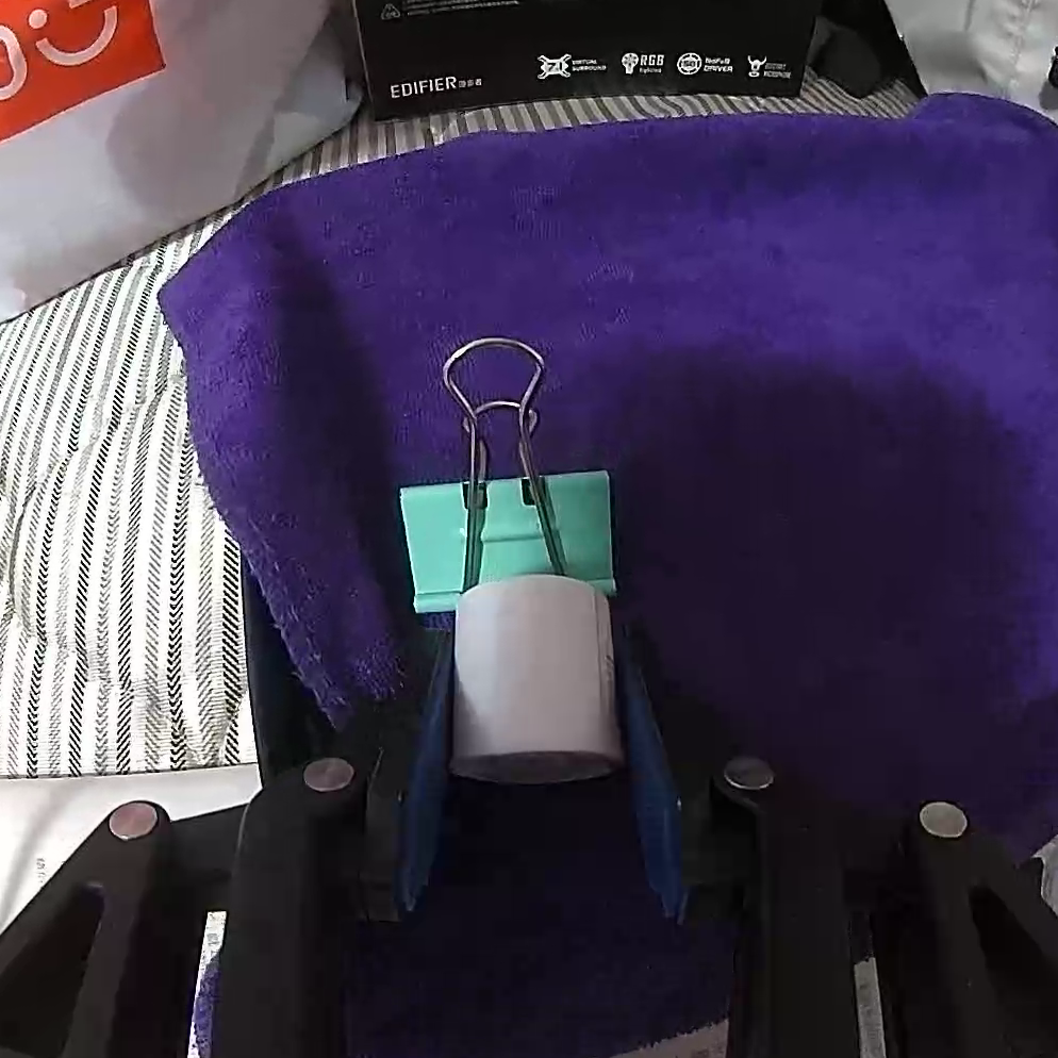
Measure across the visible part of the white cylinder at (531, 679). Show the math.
Actual size ≈ 2.6 cm
Edge pixels: (456, 679), (613, 679)
Size in the image = 613 - 456 = 157 px
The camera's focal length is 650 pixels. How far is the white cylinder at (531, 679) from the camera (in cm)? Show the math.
Depth = focal length × actual size / size in the image = 650 × 2.6 / 157 = 10.8 cm
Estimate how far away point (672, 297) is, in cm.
18.0
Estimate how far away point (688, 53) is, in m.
0.244
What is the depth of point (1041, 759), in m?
0.107
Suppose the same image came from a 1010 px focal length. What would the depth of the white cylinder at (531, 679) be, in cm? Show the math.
Depth = focal length × actual size / size in the image = 1010 × 2.6 / 157 = 16.7 cm
